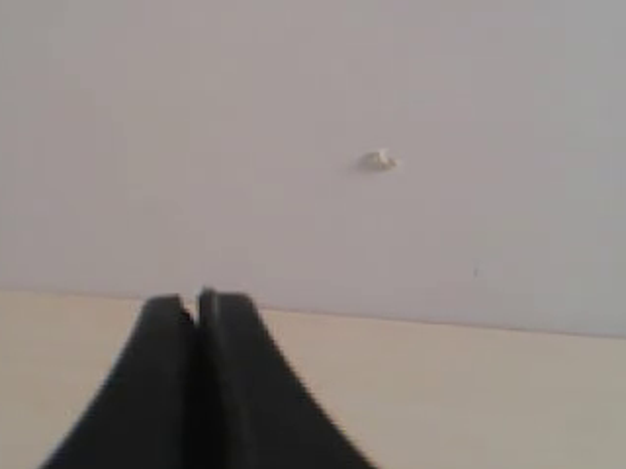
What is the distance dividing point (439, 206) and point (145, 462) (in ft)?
2.08

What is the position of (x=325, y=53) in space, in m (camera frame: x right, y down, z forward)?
(0.009, -0.121, 0.644)

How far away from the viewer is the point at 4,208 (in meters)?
0.69

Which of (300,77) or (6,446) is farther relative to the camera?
(300,77)

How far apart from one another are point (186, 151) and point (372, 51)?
0.15 metres

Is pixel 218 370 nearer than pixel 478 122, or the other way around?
pixel 218 370

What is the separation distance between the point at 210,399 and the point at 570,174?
0.63m

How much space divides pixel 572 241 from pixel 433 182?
0.11m

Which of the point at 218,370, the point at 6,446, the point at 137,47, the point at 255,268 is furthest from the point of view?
the point at 255,268

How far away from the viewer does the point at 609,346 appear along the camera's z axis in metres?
0.77

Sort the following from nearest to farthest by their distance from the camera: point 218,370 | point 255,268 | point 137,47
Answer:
point 218,370
point 137,47
point 255,268

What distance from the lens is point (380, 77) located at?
65.5 cm

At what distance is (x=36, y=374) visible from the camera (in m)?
0.63

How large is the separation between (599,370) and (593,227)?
3.92 inches

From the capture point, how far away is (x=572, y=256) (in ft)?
2.41

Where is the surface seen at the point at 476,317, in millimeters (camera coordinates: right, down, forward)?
(119, 60, 756)

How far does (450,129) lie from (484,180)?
0.05 metres

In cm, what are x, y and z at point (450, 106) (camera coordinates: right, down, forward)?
(9.3, -8.8, 66.9)

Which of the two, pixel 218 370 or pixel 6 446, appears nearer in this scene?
pixel 218 370

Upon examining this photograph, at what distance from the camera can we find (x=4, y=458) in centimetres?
54.8

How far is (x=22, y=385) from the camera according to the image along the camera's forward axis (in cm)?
61.5

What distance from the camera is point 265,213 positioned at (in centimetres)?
70.4

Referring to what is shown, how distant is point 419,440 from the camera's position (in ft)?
2.03
